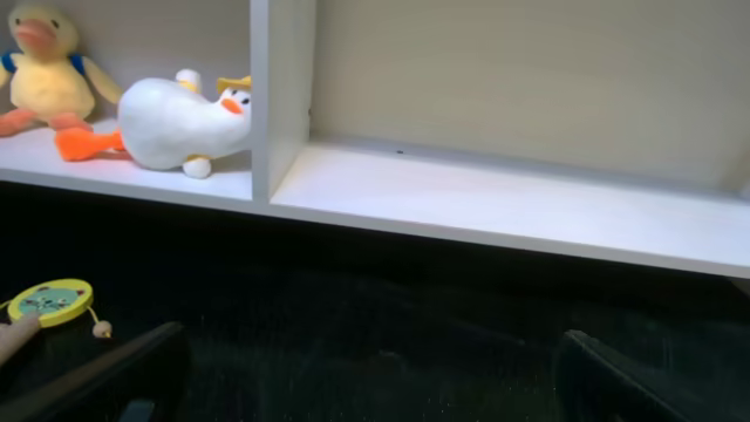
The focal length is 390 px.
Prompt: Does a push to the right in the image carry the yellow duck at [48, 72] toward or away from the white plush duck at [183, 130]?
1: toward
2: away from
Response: 1

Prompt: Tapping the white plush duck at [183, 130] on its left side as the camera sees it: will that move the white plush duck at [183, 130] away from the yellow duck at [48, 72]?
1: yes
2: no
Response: 1

